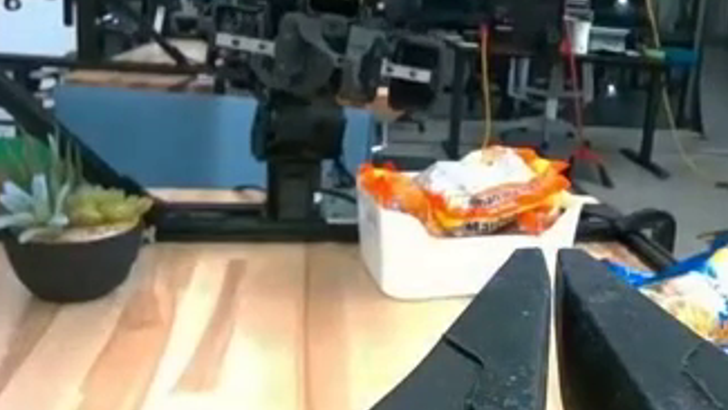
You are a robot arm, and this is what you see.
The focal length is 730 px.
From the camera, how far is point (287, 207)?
77.7 centimetres.
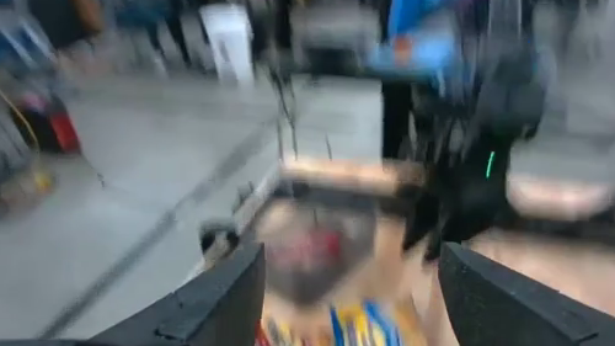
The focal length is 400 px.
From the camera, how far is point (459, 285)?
9.1 centimetres.
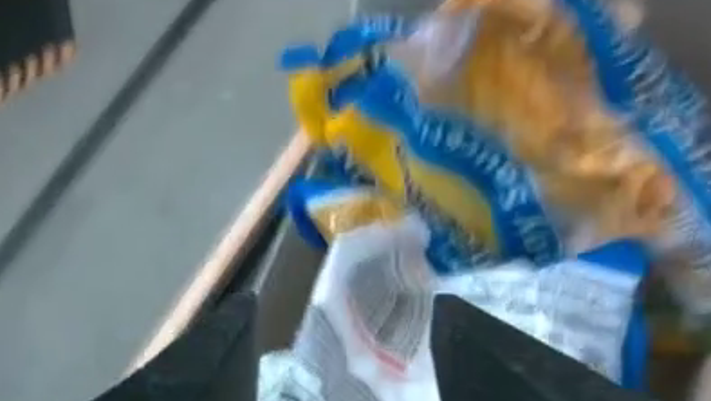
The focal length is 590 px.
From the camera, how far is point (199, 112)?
151.1 centimetres.
